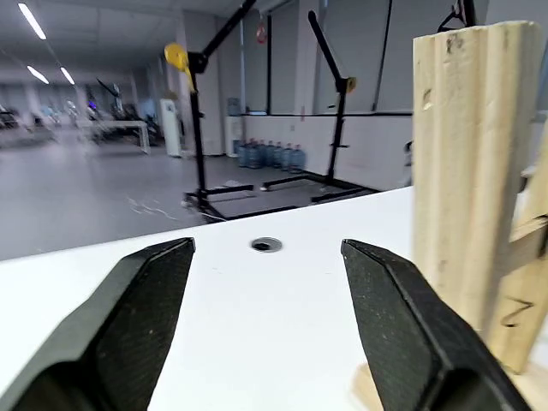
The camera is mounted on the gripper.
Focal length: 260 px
How far is point (442,62) from where the picture was taken? In meters, please. Digits only. 0.095
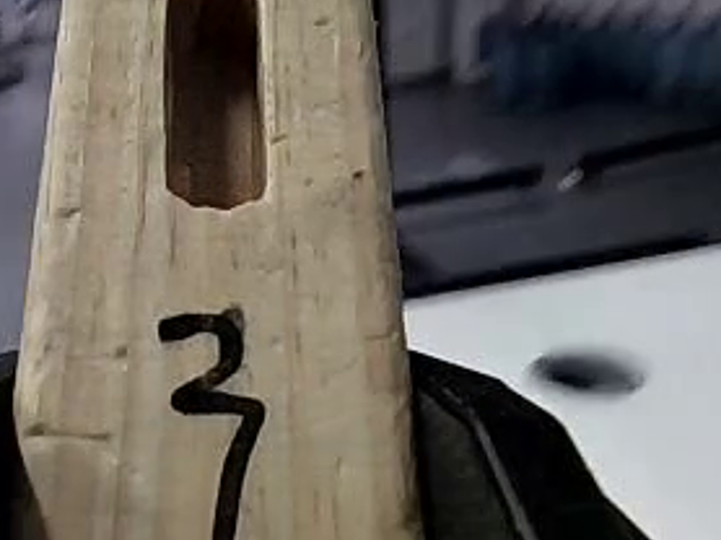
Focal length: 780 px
How far is point (99,450) from where the picture was taken? In meters, please. Digits only. 0.070
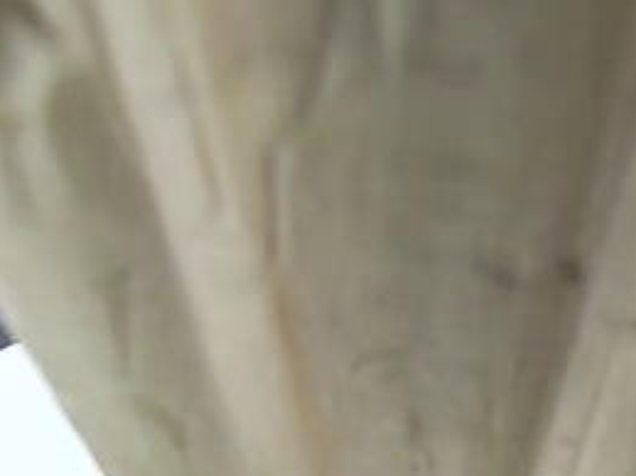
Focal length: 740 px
How far is point (128,258) from where the picture was taken? In meters, please. Digits only. 0.045
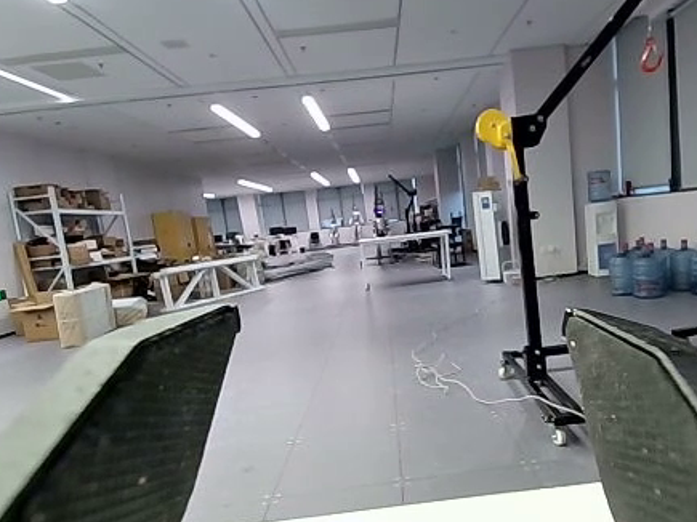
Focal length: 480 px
How far is point (157,513) from where the picture was taken? In meters, please. Digits only. 0.071
